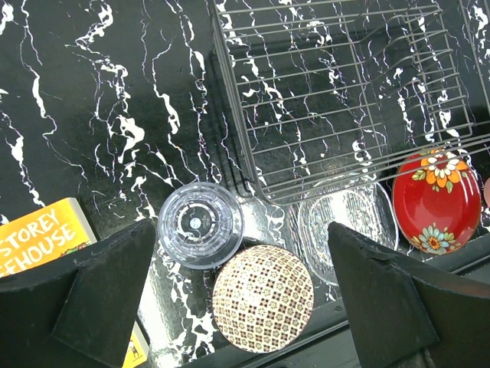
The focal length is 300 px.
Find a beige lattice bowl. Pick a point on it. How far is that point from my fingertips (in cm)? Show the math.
Where the fingertips would meet: at (242, 225), depth ≈ 14.9 cm
Beige lattice bowl: at (262, 293), depth ≈ 31.2 cm
Ahead = object depth - fingertip depth = 31.2 - 14.9 = 16.3 cm
Right of the fingertips ≈ 2.0 cm
Down from the fingertips ≈ 9.2 cm
Straight-line distance = √(ahead² + right² + down²) = √(16.3² + 2.0² + 9.2²) = 18.8 cm
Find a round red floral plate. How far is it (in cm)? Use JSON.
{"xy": [436, 198], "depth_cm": 45.0}
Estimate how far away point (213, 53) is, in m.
0.396
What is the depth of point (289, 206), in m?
0.404
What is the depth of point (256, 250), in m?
0.323
